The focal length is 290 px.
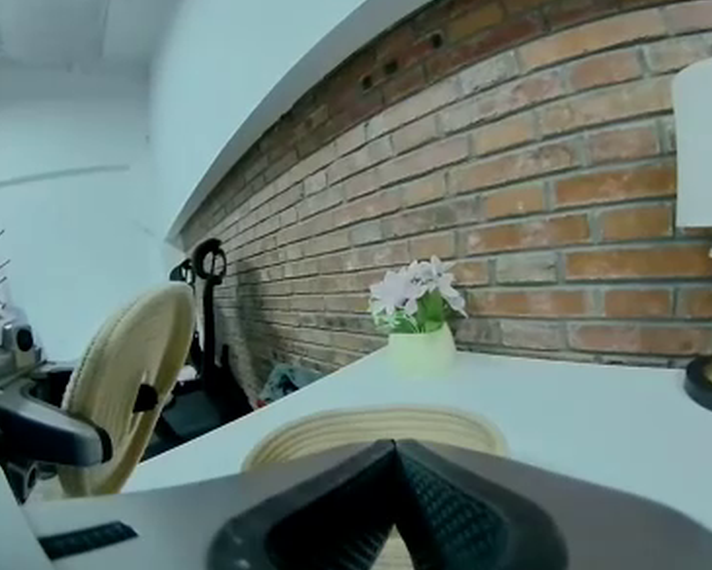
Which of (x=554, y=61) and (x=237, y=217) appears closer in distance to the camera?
(x=554, y=61)

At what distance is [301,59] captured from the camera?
1.910ft

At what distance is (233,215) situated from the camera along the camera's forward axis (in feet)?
4.54

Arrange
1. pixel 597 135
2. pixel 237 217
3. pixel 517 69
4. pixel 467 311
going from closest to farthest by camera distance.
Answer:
1. pixel 597 135
2. pixel 517 69
3. pixel 467 311
4. pixel 237 217

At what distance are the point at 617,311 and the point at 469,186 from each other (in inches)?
13.10

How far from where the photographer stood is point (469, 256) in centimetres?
53.5

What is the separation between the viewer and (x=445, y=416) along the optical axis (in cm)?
23.1

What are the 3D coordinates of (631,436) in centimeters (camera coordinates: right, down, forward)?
(29.6, 16.4, 21.6)

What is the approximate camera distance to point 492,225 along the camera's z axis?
0.49 meters

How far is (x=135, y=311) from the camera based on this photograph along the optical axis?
187 millimetres

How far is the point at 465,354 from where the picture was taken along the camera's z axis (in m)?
0.56

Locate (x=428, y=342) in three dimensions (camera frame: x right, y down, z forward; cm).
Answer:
(12.7, 10.2, 50.2)

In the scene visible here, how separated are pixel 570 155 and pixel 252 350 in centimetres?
162.2

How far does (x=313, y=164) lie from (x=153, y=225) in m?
2.24

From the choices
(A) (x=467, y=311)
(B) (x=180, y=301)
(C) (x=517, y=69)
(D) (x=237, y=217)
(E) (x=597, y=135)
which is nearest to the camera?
(B) (x=180, y=301)

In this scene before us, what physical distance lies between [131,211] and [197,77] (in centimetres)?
167.5

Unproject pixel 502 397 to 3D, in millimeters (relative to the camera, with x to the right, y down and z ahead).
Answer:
(211, 164, 378)

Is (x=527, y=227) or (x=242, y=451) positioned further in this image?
(x=527, y=227)

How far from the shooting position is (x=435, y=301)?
1.608 feet

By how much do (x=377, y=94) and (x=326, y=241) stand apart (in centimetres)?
41.6

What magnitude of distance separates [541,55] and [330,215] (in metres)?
0.62

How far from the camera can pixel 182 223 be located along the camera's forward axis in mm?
2032

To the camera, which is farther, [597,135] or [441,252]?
[441,252]
